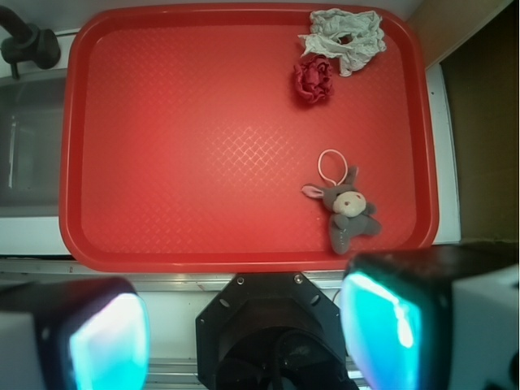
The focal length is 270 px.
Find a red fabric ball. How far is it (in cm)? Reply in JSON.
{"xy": [314, 81], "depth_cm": 25.8}
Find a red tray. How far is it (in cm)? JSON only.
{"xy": [203, 146], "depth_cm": 29.5}
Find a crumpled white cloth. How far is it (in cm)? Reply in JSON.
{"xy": [345, 36], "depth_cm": 28.5}
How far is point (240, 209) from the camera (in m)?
0.289
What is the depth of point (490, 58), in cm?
23.7
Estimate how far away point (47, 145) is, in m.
0.295
